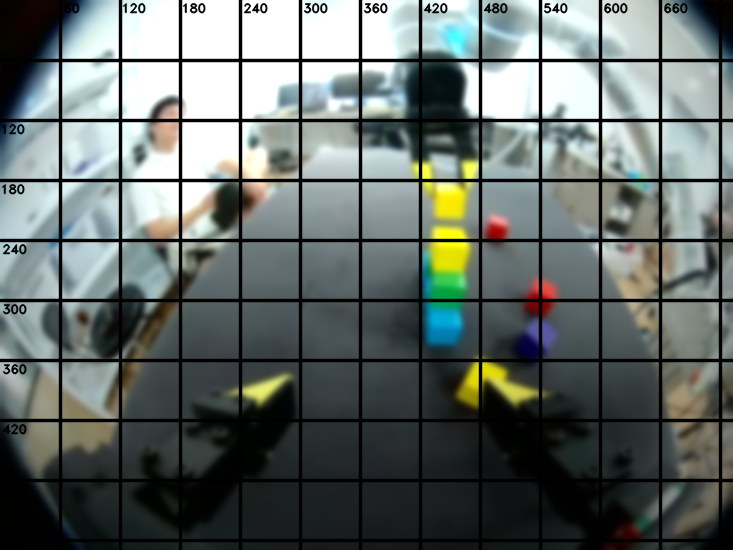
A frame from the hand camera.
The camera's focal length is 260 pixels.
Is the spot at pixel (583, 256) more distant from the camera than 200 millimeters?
Yes
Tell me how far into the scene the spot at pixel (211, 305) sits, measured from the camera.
286 millimeters
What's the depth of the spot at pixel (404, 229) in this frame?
396 millimeters
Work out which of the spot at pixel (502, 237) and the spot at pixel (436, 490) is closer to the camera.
The spot at pixel (436, 490)
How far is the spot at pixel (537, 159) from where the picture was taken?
1953 millimeters
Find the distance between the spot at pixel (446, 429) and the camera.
178 millimeters
